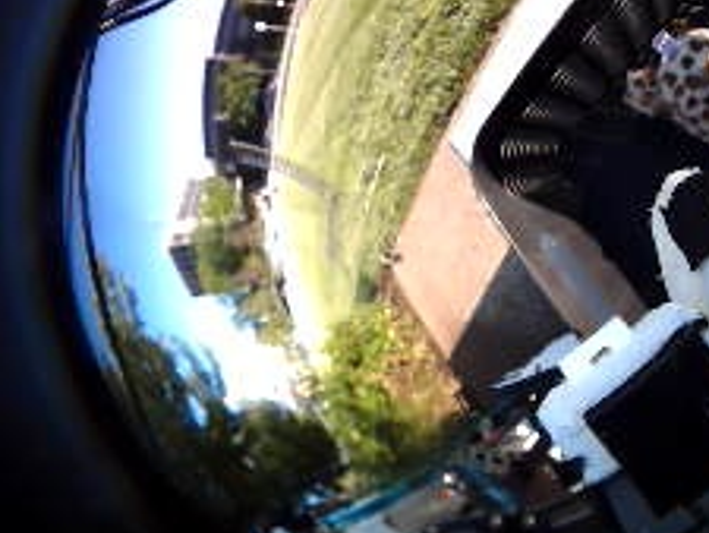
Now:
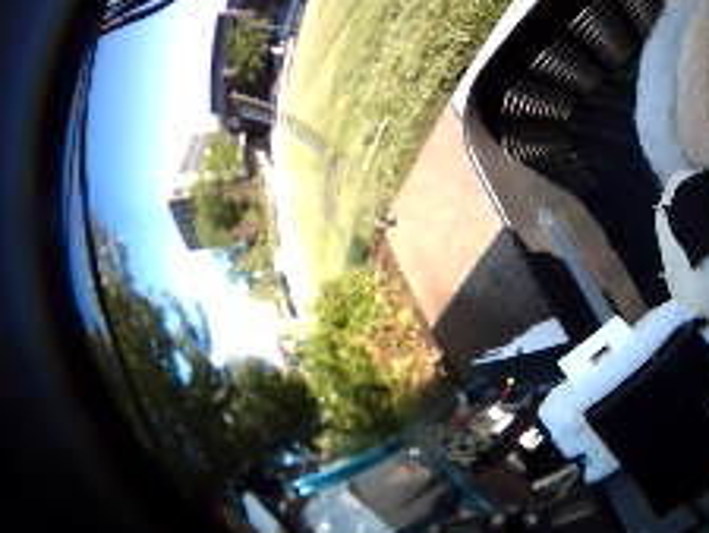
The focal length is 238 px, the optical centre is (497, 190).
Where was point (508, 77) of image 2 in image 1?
[505, 129]
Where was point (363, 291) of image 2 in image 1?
[376, 328]
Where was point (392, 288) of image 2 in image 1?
[404, 323]
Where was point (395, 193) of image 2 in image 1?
[399, 229]
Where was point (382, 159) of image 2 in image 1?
[383, 196]
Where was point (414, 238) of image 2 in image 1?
[421, 271]
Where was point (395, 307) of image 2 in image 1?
[409, 342]
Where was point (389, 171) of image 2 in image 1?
[390, 208]
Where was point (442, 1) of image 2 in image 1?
[426, 39]
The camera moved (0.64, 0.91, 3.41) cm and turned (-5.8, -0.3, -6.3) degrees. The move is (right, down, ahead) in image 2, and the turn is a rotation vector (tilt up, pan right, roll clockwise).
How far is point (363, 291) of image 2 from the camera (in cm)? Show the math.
In image 1: (376, 328)
Lens distortion: too large to triangulate
Estimated depth ≈ 166.5 cm
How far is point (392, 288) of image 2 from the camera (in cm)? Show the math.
In image 1: (404, 323)
Lens distortion: too large to triangulate
Estimated depth ≈ 180.4 cm
